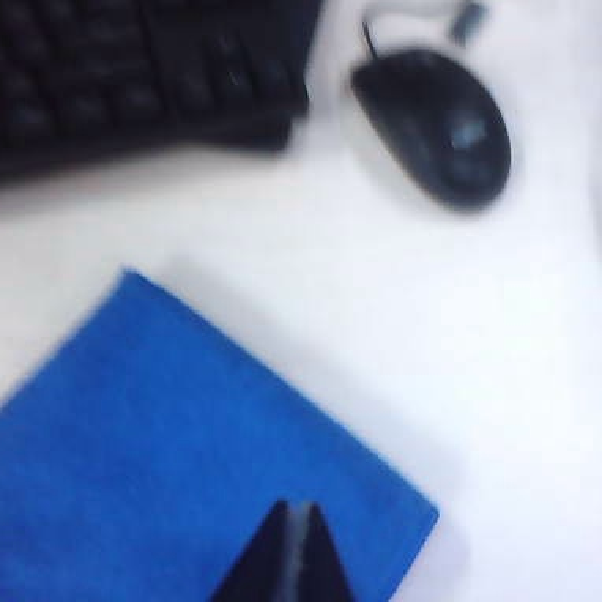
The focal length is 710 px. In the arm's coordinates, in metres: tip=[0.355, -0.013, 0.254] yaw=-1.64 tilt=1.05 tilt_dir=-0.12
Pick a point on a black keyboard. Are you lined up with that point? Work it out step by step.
Black keyboard: at (55, 3)
Going straight down, the gripper lands: below the image
Error right in the image ~ -0.132 m
Error up in the image ~ 0.251 m
Image right, in the arm's axes = (cos(yaw), sin(yaw)) = (cos(-1.64), sin(-1.64)) = (-0.069, -0.998)
Image up, in the arm's axes = (-sin(yaw), cos(yaw)) = (0.998, -0.069)
Move = error right * image right + error up * image up = -0.132 * (-0.069, -0.998) + 0.251 * (0.998, -0.069) = (0.260, 0.114) m
New position = tip + move = (0.355, -0.013) + (0.260, 0.114) = (0.615, 0.101) m
Distance to move = sqrt(0.260**2 + 0.114**2) = 0.284 m
Lined up (within 0.02 m)? 0.284 >= 0.02, so no
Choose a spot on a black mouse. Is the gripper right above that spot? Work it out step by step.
Black mouse: at (435, 128)
Going straight down, the gripper lands: below the image
Error right in the image ~ 0.057 m
Error up in the image ~ 0.211 m
Image right, in the arm's axes = (cos(yaw), sin(yaw)) = (cos(-1.64), sin(-1.64)) = (-0.069, -0.998)
Image up, in the arm's axes = (-sin(yaw), cos(yaw)) = (0.998, -0.069)
Move = error right * image right + error up * image up = 0.057 * (-0.069, -0.998) + 0.211 * (0.998, -0.069) = (0.207, -0.071) m
New position = tip + move = (0.355, -0.013) + (0.207, -0.071) = (0.562, -0.084) m
Distance to move = sqrt(0.207**2 + (-0.071)**2) = 0.219 m
Lined up (within 0.02 m)? 0.219 >= 0.02, so no
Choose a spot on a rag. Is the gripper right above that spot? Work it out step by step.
Rag: at (150, 462)
Going straight down, the gripper lands: below the image
Error right in the image ~ -0.060 m
Error up in the image ~ 0.049 m
Image right, in the arm's axes = (cos(yaw), sin(yaw)) = (cos(-1.64), sin(-1.64)) = (-0.069, -0.998)
Image up, in the arm's axes = (-sin(yaw), cos(yaw)) = (0.998, -0.069)
Move = error right * image right + error up * image up = -0.060 * (-0.069, -0.998) + 0.049 * (0.998, -0.069) = (0.053, 0.056) m
New position = tip + move = (0.355, -0.013) + (0.053, 0.056) = (0.408, 0.043) m
Distance to move = sqrt(0.053**2 + 0.056**2) = 0.077 m
Lined up (within 0.02 m)? 0.077 >= 0.02, so no
